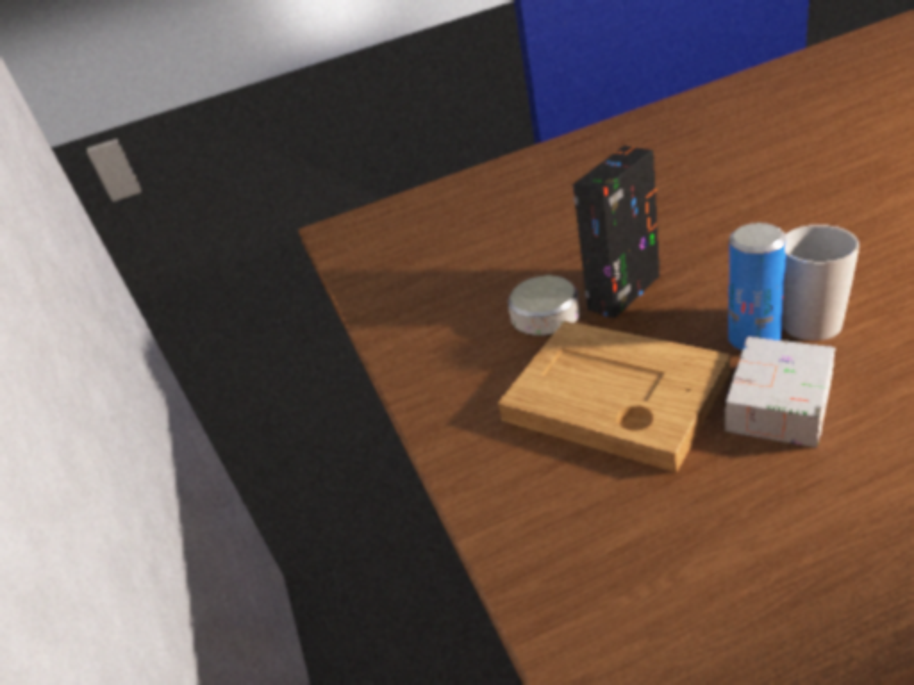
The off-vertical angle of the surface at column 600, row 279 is 0°.
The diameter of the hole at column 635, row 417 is 1.4 in.
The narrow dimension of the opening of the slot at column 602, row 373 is 1.9 in.
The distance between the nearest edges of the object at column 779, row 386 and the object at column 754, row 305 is 0.7 in.
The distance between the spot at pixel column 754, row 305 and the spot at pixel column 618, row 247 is 6.6 in.
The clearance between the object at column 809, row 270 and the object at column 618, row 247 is 6.3 in.
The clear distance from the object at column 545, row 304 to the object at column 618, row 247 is 0.4 in.
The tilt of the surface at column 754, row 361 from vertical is 90°.
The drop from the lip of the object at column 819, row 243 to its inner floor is 3.9 in.
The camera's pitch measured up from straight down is 54°.
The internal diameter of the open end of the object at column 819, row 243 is 2.7 in.
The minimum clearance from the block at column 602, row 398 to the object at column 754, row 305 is 1.4 in.
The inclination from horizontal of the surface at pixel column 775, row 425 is 90°.
